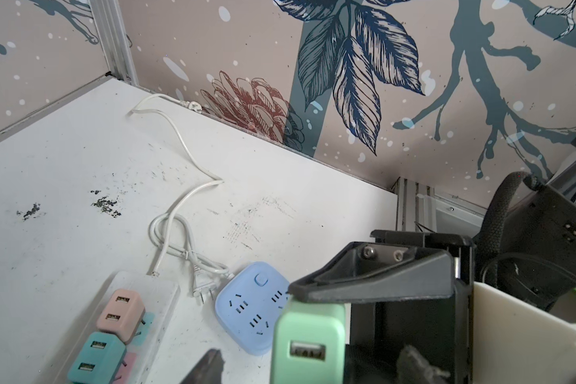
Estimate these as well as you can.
In which direction and by how much should the end effector translate sideways to align with the long white power strip? In cm, please. Leave out the unit. Positive means right.

-18.2

How far forward is the blue square socket block, measured from the fingertips along where the gripper points? In cm, please. Leave out the unit.

20.2

Along the line the hand is pointing, how far ahead of the fingertips does the long white power strip lie? In cm, please. Leave out the unit.

18.8

my fingertips and the mint-green plug: how far apart? In cm, please. Leave out the unit.

0.4

